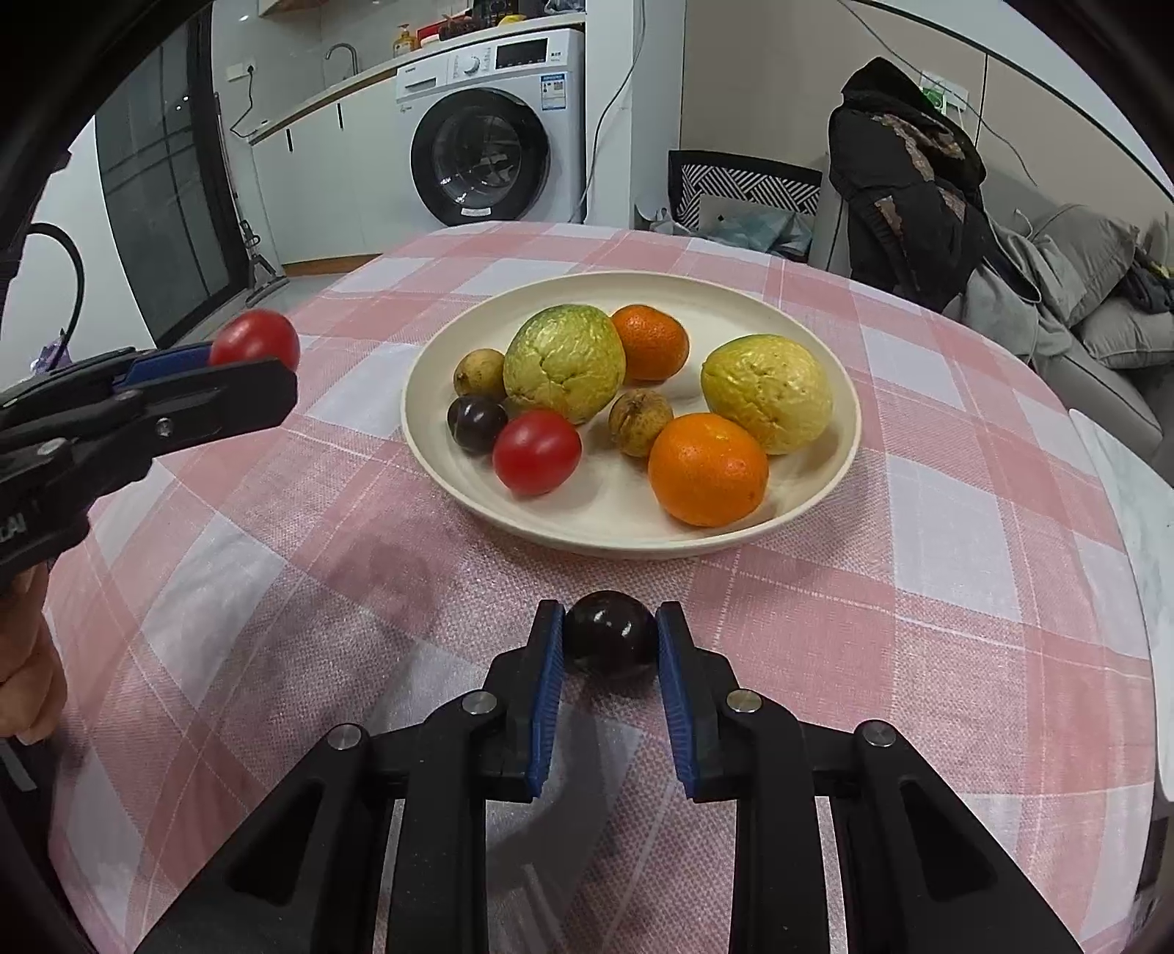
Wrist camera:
Not the length, the width: how wide is the red tomato seen at <540, 448>? A rough figure will do.

Measured across, the red tomato seen at <540, 448> comes to 3 centimetres.

What is the distance between the camera and the cream plate? A rough figure will do.

The cream plate lies at roughly 16 centimetres from the camera.

Give me the depth of the brown rough-skinned fruit seen at <642, 412>. A rough figure will do.

By my estimate, the brown rough-skinned fruit seen at <642, 412> is 16 centimetres from the camera.

